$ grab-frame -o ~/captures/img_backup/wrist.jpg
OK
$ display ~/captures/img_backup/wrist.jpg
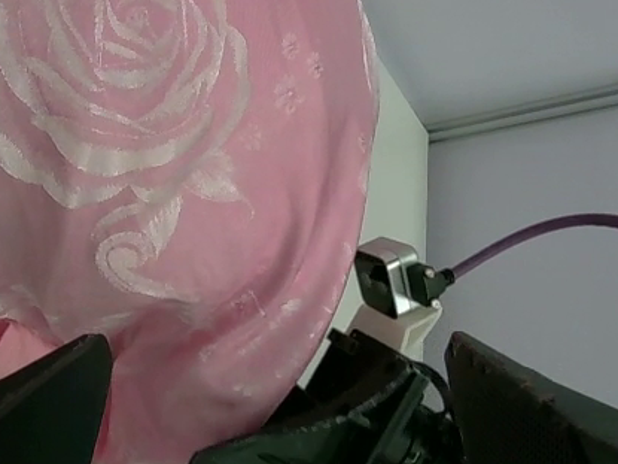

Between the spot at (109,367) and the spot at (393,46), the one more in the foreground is the spot at (109,367).
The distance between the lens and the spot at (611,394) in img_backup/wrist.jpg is 83.3 cm.
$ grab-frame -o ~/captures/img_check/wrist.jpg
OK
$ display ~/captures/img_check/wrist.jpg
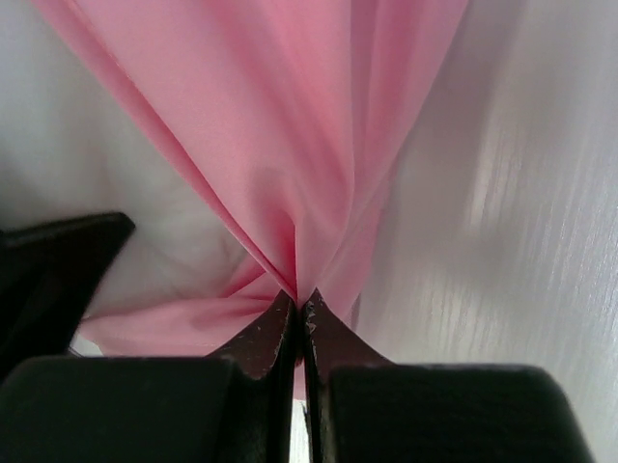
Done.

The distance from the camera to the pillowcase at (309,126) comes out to 15.7 cm.
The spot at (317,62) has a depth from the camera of 14.8 cm.
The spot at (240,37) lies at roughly 15.6 cm from the camera.
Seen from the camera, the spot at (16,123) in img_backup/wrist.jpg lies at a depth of 19.0 cm.
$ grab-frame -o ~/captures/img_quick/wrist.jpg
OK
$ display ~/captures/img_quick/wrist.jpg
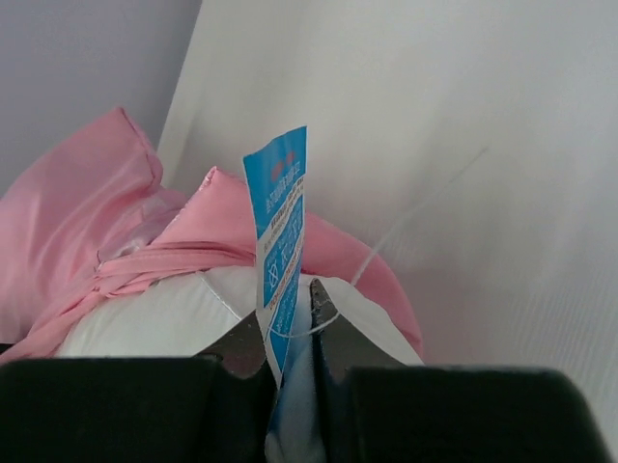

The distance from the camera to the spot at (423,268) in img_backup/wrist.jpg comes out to 34.7 cm.
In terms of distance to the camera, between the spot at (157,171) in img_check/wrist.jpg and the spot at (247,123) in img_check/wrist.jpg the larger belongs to the spot at (157,171) in img_check/wrist.jpg.
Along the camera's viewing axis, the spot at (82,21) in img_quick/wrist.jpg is 60.5 cm out.
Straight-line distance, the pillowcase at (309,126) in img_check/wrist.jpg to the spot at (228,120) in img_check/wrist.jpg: 3.7 cm.
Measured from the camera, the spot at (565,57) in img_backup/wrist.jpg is 91.6 cm away.
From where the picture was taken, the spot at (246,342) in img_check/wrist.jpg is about 8.6 cm away.
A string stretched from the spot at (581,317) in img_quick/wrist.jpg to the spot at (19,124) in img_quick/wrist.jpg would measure 76.5 cm.
